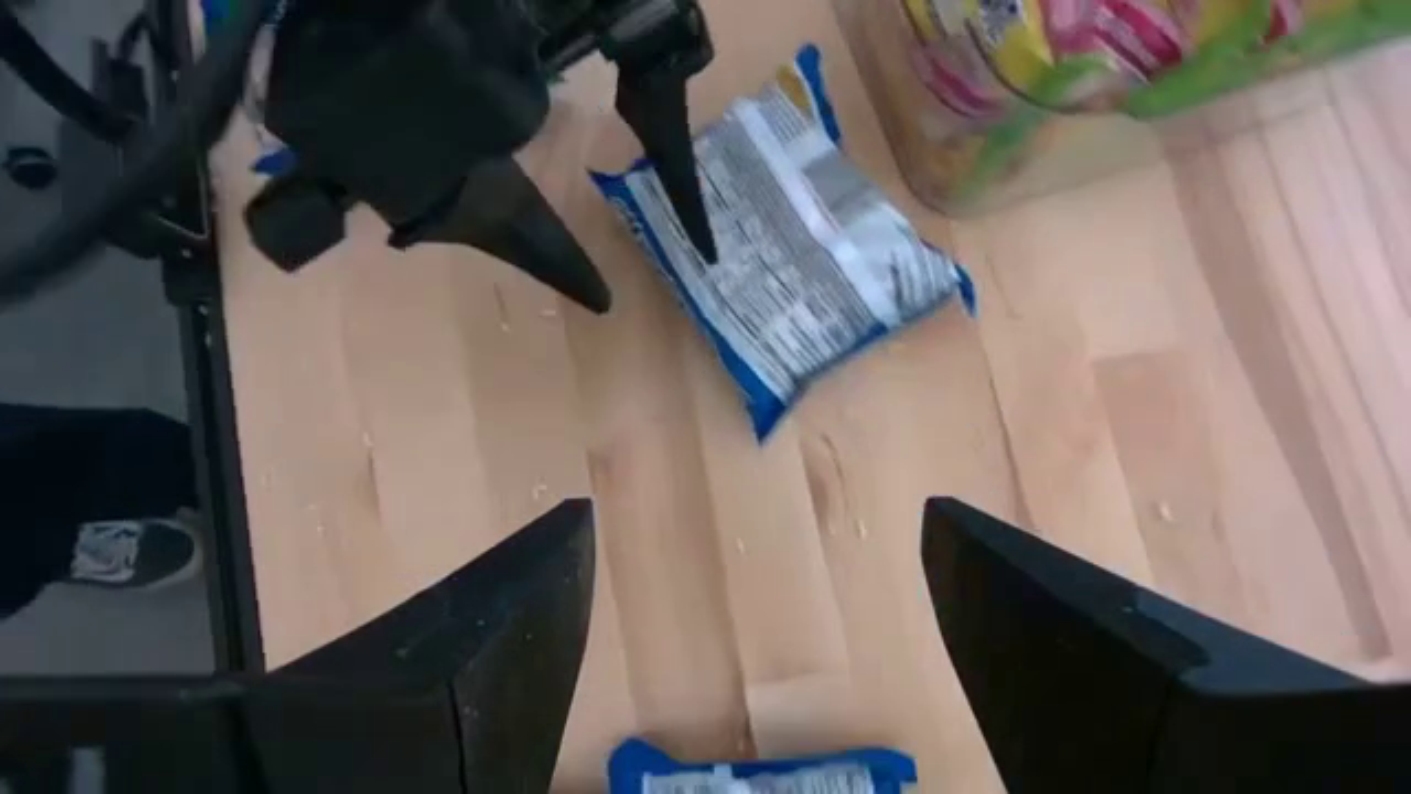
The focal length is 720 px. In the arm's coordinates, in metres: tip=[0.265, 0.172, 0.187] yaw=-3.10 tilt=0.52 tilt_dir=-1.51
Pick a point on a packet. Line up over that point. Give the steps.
Packet: pixel (825, 276)
Where the gripper would land: (729, 519)
Offset right in the image ≈ 0.039 m
Offset up in the image ≈ 0.098 m
Image right, in the arm's axes = (cos(yaw), sin(yaw)) = (cos(-3.10), sin(-3.10)) = (-0.999, -0.042)
Image up, in the arm's axes = (-sin(yaw), cos(yaw)) = (0.042, -0.999)
Move = offset right × image right + offset up × image up = 0.039 × (-0.999, -0.042) + 0.098 × (0.042, -0.999) = (-0.035, -0.100) m
Target = tip + move = (0.265, 0.172) + (-0.035, -0.100) = (0.230, 0.072) m
Length of the move = √((-0.035)² + (-0.100)²) = 0.106 m
Lined up to begin with (within 0.02 m)? 0.106 ≥ 0.02, so no
